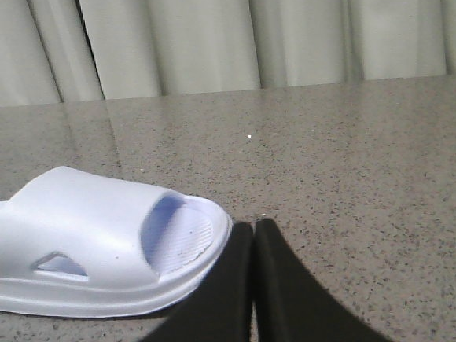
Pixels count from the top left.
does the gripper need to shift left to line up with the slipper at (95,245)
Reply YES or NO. YES
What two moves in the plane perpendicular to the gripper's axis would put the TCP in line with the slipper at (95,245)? left 8.6 cm, down 5.4 cm
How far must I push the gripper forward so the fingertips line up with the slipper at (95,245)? 8.0 cm
